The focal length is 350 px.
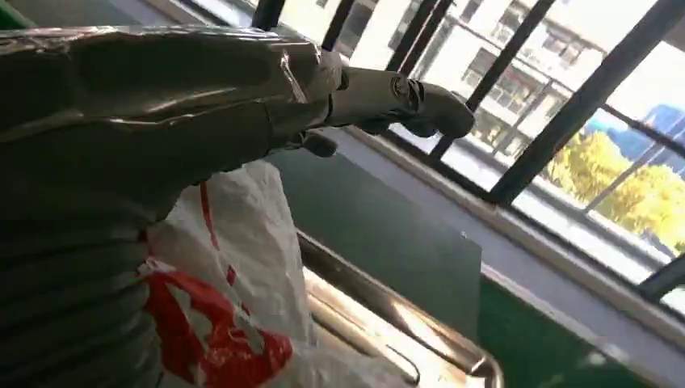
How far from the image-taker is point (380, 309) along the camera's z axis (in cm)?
33.9

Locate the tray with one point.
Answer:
(380, 324)

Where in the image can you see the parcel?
(234, 267)

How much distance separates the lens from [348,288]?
33.9cm
